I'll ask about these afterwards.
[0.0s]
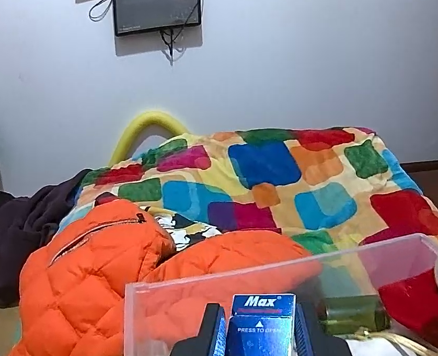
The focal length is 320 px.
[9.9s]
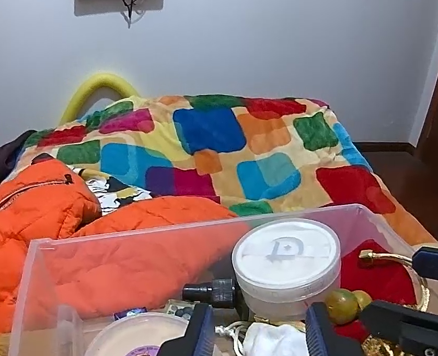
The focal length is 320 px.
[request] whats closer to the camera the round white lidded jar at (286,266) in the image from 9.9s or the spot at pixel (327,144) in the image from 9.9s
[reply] the round white lidded jar at (286,266) in the image from 9.9s
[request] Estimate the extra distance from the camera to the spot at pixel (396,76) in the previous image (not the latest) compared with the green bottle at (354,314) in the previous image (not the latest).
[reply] The spot at pixel (396,76) in the previous image (not the latest) is farther by 1503 mm.
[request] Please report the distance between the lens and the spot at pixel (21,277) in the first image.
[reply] Close to 367 mm.
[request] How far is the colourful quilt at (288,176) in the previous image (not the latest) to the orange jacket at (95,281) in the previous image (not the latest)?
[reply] I'd say 538 mm.
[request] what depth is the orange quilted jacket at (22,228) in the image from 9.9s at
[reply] About 289 mm from the camera.
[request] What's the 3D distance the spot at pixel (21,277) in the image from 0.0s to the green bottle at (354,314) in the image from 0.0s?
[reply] I'd say 411 mm.
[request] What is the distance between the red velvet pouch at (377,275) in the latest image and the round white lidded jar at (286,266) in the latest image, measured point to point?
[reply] Straight line: 61 mm.
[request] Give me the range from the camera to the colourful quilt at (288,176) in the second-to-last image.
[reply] Approximately 750 mm.
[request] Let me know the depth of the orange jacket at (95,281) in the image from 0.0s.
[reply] It's about 320 mm away.
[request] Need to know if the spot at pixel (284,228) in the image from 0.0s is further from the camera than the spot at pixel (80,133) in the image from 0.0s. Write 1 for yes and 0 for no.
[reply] 0
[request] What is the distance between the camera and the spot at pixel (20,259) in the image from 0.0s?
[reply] Close to 673 mm.
